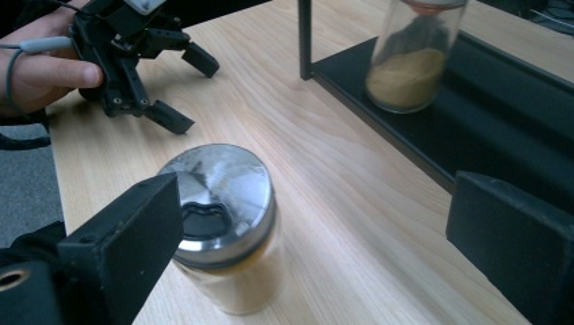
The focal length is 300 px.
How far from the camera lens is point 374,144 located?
1.024 ft

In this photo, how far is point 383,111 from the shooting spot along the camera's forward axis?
12.54 inches

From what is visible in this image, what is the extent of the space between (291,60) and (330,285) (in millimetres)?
312

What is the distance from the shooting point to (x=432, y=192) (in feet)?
0.90

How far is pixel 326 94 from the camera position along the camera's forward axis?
14.53 inches

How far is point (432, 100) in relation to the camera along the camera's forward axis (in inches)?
12.45

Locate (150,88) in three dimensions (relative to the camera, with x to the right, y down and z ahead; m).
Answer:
(-0.180, -0.098, 0.389)

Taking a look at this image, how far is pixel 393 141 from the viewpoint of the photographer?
305 millimetres

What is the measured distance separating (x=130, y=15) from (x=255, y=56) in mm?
181

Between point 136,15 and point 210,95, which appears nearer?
point 136,15

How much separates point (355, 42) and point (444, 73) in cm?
14.0

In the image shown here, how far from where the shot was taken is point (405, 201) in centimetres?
26.9

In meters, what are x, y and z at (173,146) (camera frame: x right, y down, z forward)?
(-0.123, -0.017, 0.322)

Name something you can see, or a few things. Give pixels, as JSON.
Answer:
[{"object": "jar", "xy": [221, 226]}]

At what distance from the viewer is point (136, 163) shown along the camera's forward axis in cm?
30.8

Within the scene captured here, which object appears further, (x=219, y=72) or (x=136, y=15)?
(x=219, y=72)

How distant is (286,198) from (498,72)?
0.29 m

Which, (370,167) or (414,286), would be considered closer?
(414,286)
